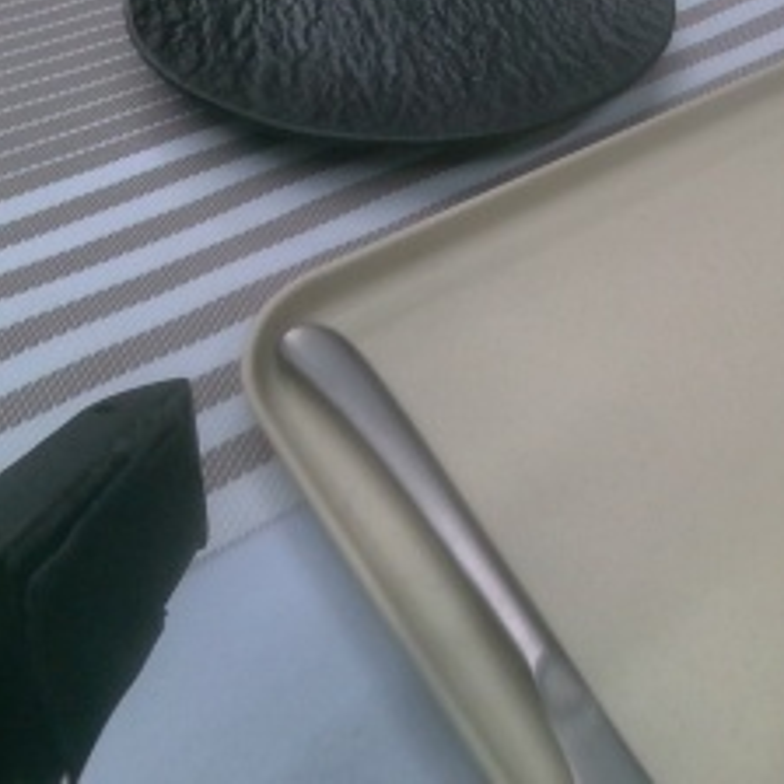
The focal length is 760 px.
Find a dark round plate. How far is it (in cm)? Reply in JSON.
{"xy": [351, 40], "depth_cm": 29.3}
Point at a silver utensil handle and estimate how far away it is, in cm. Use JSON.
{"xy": [320, 355], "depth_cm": 20.4}
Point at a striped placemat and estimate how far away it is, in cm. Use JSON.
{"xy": [29, 232], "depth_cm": 23.5}
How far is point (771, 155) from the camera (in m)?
0.27
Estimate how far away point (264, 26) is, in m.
0.29
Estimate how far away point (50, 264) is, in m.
0.23
